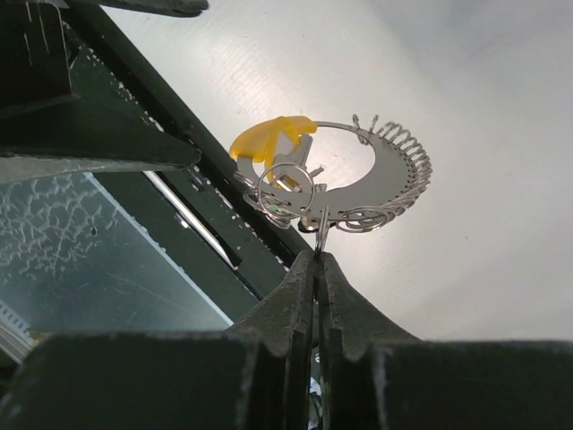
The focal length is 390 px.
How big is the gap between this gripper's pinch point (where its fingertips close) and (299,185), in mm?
35

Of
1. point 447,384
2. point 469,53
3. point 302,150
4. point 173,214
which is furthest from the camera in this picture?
point 173,214

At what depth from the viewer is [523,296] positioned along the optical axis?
0.358 m

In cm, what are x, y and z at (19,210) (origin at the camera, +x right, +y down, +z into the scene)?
(-35.2, -0.5, 53.9)

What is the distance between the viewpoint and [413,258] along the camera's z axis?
38.1cm

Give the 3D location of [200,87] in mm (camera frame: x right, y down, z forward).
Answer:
(-82, -123, 380)

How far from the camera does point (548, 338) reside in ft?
1.204

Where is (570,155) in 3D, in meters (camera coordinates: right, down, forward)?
(0.233, -0.049, 0.294)

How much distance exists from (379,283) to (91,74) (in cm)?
37.1

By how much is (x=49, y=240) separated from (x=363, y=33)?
19.07 inches

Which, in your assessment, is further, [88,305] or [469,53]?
[88,305]

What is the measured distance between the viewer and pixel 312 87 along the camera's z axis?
1.127 feet

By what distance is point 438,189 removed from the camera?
1.125 ft

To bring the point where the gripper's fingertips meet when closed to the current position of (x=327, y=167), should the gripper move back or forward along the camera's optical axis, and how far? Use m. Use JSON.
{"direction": "forward", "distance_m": 0.223}

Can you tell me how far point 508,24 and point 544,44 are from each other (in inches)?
1.20

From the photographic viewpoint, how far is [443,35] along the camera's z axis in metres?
0.291

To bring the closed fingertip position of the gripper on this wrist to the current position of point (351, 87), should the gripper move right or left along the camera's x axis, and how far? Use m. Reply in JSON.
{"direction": "right", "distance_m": 0.046}

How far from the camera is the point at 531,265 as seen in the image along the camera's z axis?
0.343m

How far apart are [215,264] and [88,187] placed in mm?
178

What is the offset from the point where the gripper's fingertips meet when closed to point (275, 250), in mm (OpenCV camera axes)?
(-23, 22, 286)

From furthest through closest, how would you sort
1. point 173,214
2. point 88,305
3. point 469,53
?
point 88,305 > point 173,214 > point 469,53

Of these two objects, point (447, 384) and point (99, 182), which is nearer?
point (447, 384)

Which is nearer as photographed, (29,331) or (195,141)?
(195,141)

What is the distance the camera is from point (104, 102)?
1.387ft

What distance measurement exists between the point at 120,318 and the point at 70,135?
475 mm

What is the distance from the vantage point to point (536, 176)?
309 mm

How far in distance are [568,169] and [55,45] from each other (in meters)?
0.358
